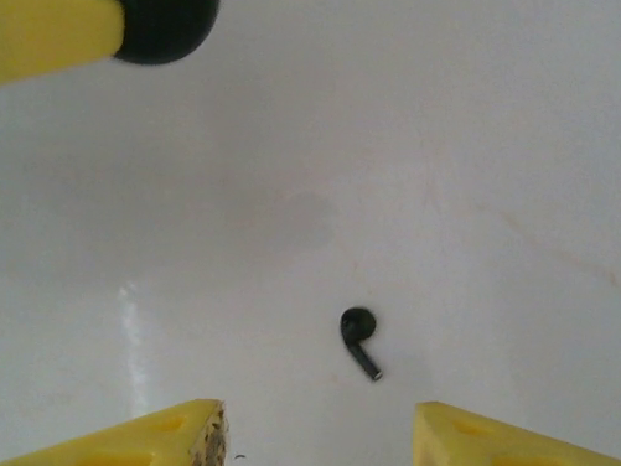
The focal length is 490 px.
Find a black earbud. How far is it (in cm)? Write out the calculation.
Pixel: (358, 322)
Edges: (356, 307), (363, 370)
Apparent size = √((363 − 356)² + (370 − 307)²) = 63 px
Physical size ≈ 2.8 cm
Depth = focal length × physical size ÷ apparent size = 490 × 2.8 ÷ 63 = 21.8 cm
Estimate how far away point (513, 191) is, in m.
0.226
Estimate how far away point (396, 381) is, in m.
0.213
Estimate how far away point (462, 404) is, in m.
0.206
